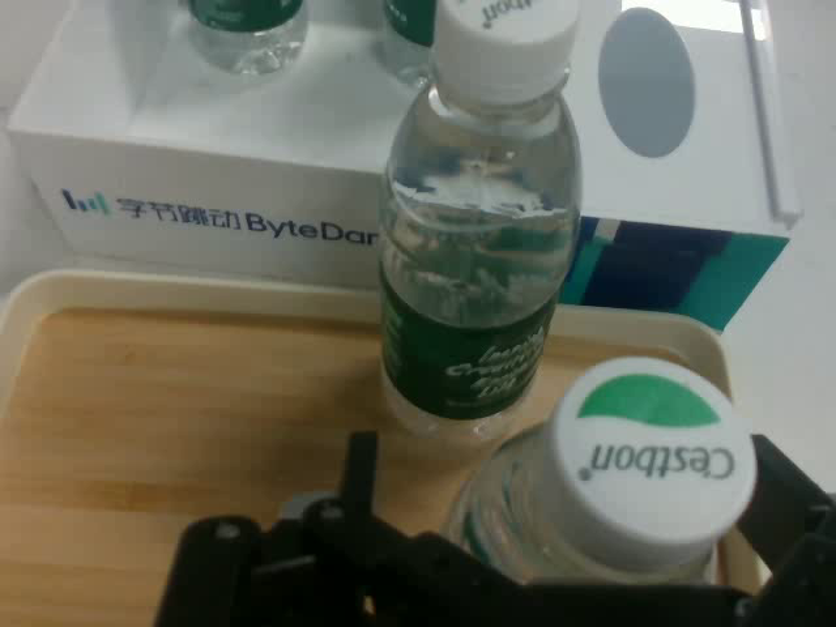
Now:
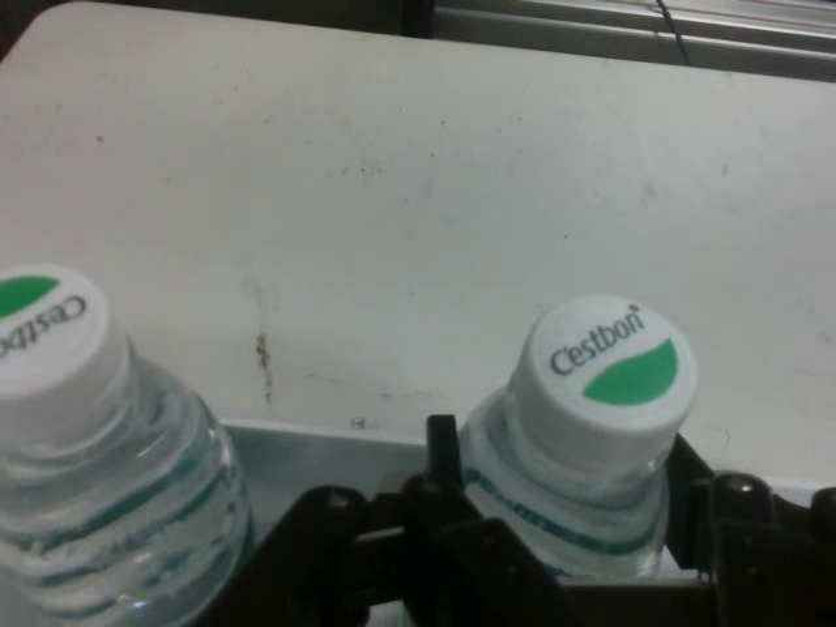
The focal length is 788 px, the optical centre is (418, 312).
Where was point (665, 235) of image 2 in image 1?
out of view
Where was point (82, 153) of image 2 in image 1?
out of view
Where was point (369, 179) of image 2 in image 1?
out of view
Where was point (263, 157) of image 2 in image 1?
out of view
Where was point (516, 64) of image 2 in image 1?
out of view
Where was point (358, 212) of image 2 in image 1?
out of view
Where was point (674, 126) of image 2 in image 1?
out of view
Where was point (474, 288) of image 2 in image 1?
out of view
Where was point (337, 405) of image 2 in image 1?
out of view
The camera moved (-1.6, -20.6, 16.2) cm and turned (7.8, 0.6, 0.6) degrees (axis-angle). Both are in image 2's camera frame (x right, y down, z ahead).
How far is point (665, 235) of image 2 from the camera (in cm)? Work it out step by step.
Same point in image 1: out of view, so can't triangulate
Depth ≈ 43.3 cm
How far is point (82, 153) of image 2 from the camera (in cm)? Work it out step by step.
Same point in image 1: out of view, so can't triangulate
Depth ≈ 45.5 cm
